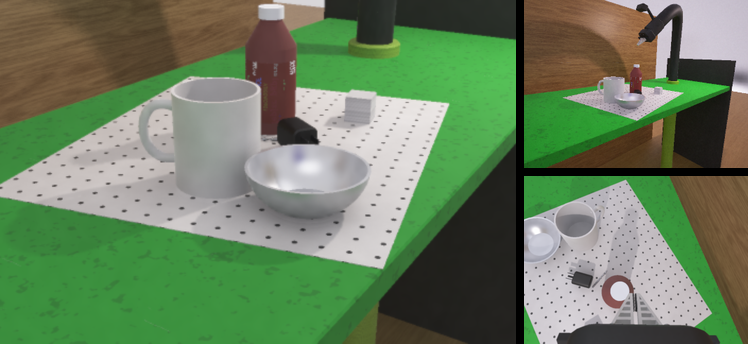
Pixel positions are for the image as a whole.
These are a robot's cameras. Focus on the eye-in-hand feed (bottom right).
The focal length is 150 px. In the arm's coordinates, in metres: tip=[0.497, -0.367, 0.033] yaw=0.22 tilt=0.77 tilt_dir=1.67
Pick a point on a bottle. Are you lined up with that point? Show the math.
Bottle: at (616, 290)
Going straight down, the gripper lands at: (623, 294)
Error right in the picture ≈ -0.011 m
Error up in the picture ≈ 0.006 m
Picture right, in the arm's axes = (cos(yaw), sin(yaw)) = (cos(0.22), sin(0.22)) = (0.976, 0.218)
Picture up, in the arm's axes = (-sin(yaw), cos(yaw)) = (-0.218, 0.976)
Move = error right × picture right + error up × picture up = -0.011 × (0.976, 0.218) + 0.006 × (-0.218, 0.976) = (-0.012, 0.003) m
New position = tip + move = (0.497, -0.367) + (-0.012, 0.003) = (0.485, -0.364) m
Distance to move = √((-0.012)² + 0.003²) = 0.012 m
Lined up (within 0.02 m)? 0.012 < 0.02, so yes
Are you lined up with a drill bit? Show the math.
Drill bit: at (599, 280)
Going straight down, the gripper lands at: (623, 294)
Error right in the picture ≈ -0.046 m
Error up in the picture ≈ 0.033 m
Picture right, in the arm's axes = (cos(yaw), sin(yaw)) = (cos(0.22), sin(0.22)) = (0.976, 0.218)
Picture up, in the arm's axes = (-sin(yaw), cos(yaw)) = (-0.218, 0.976)
Move = error right × picture right + error up × picture up = -0.046 × (0.976, 0.218) + 0.033 × (-0.218, 0.976) = (-0.052, 0.022) m
New position = tip + move = (0.497, -0.367) + (-0.052, 0.022) = (0.445, -0.345) m
Distance to move = √((-0.052)² + 0.022²) = 0.056 m
Lined up (within 0.02 m)? 0.056 ≥ 0.02, so no
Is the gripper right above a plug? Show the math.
Plug: at (581, 279)
Going straight down, the gripper lands at: (623, 294)
Error right in the picture ≈ -0.085 m
Error up in the picture ≈ 0.031 m
Picture right, in the arm's axes = (cos(yaw), sin(yaw)) = (cos(0.22), sin(0.22)) = (0.976, 0.218)
Picture up, in the arm's axes = (-sin(yaw), cos(yaw)) = (-0.218, 0.976)
Move = error right × picture right + error up × picture up = -0.085 × (0.976, 0.218) + 0.031 × (-0.218, 0.976) = (-0.090, 0.012) m
New position = tip + move = (0.497, -0.367) + (-0.090, 0.012) = (0.407, -0.355) m
Distance to move = √((-0.090)² + 0.012²) = 0.091 m
Lined up (within 0.02 m)? 0.091 ≥ 0.02, so no
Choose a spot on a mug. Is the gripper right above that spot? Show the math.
Mug: at (578, 224)
Going straight down, the gripper lands at: (623, 294)
Error right in the picture ≈ -0.110 m
Error up in the picture ≈ 0.182 m
Picture right, in the arm's axes = (cos(yaw), sin(yaw)) = (cos(0.22), sin(0.22)) = (0.976, 0.218)
Picture up, in the arm's axes = (-sin(yaw), cos(yaw)) = (-0.218, 0.976)
Move = error right × picture right + error up × picture up = -0.110 × (0.976, 0.218) + 0.182 × (-0.218, 0.976) = (-0.147, 0.154) m
New position = tip + move = (0.497, -0.367) + (-0.147, 0.154) = (0.350, -0.213) m
Distance to move = √((-0.147)² + 0.154²) = 0.213 m
Lined up (within 0.02 m)? 0.213 ≥ 0.02, so no
